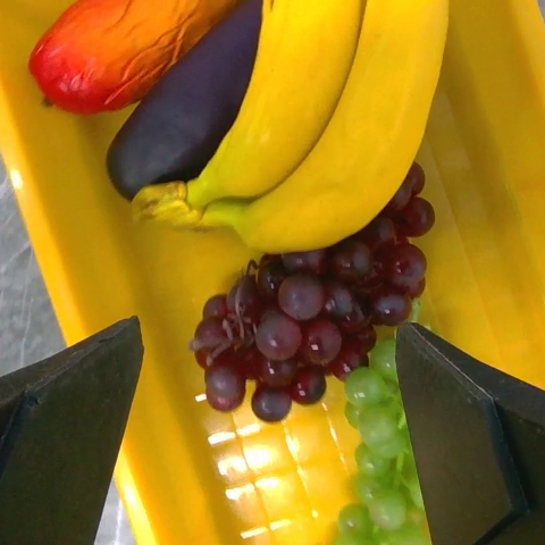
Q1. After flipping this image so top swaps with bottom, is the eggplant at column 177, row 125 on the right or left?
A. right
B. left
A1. B. left

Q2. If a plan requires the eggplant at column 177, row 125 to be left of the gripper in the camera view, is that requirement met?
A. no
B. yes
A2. B. yes

